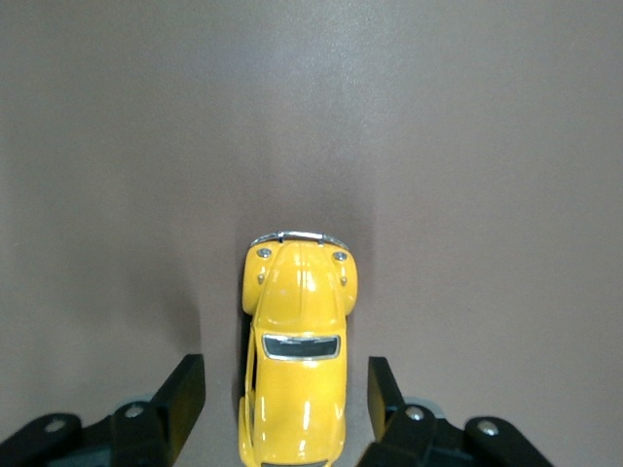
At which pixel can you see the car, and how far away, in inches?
(297,350), 5.4 inches
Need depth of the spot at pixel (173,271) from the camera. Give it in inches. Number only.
6.3
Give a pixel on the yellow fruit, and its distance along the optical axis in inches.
not in this picture
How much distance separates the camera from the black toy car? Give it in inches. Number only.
not in this picture
